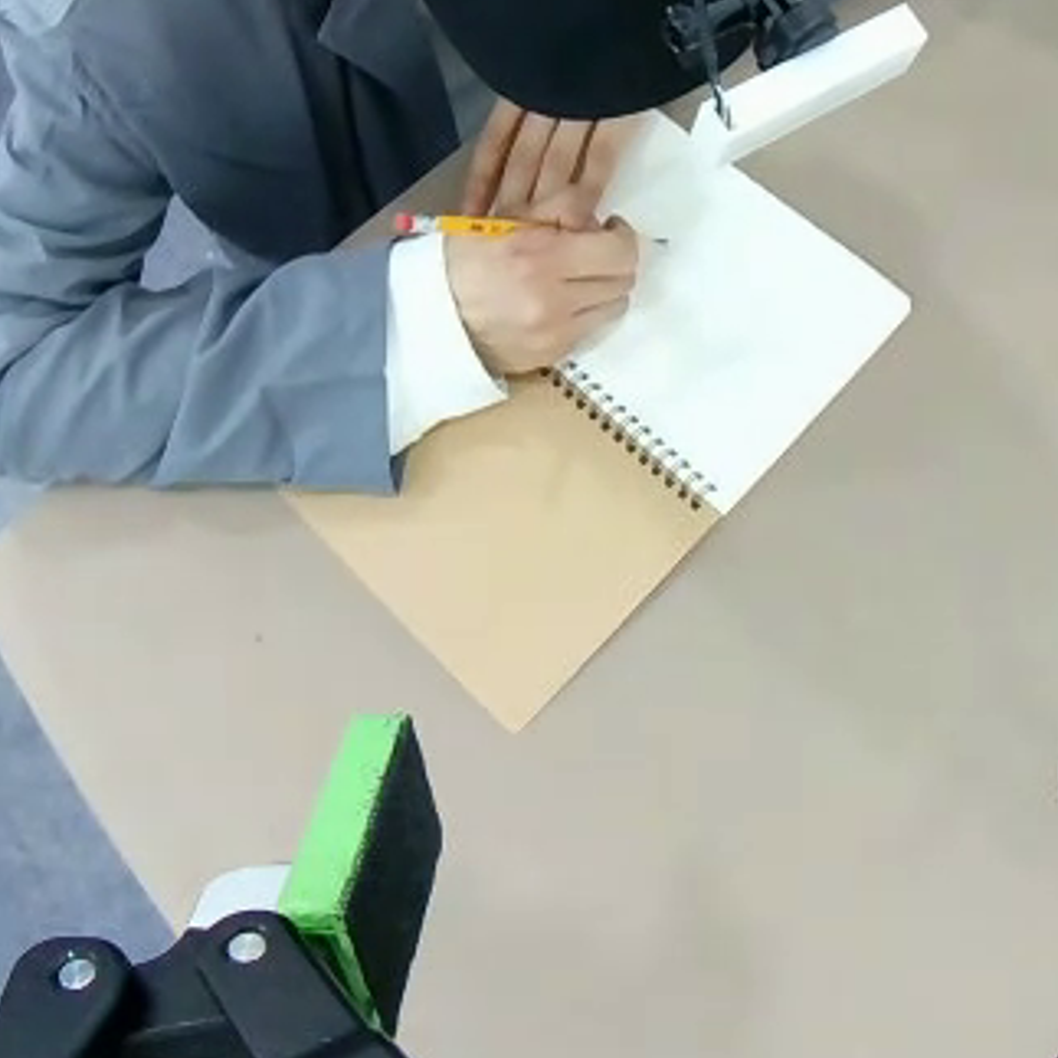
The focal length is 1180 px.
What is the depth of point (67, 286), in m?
0.55
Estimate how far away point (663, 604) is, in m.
0.54
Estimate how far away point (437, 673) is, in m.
0.54
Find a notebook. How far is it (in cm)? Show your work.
Location: (548, 506)
Endpoints: (399, 619), (791, 209)
Apparent size = sqrt((791 - 399)^2 + (619 - 209)^2) = 567 px
True size: about 28.1 cm
Depth = focal length * true size / apparent size = 1180 * 28.1 / 567 = 58.5 cm
